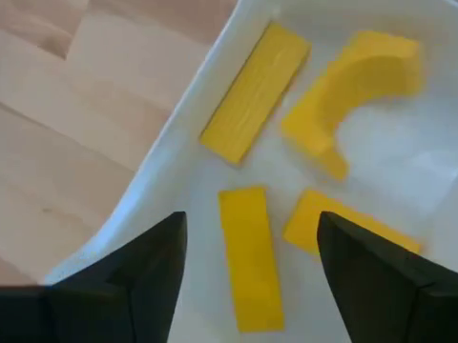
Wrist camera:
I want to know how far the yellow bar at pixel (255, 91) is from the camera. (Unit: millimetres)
171
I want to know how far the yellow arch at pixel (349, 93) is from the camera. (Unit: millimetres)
152
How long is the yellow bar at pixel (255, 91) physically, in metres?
0.077
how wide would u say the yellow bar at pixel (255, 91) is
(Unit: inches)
1.1
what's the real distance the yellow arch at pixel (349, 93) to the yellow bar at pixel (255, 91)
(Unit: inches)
1.9
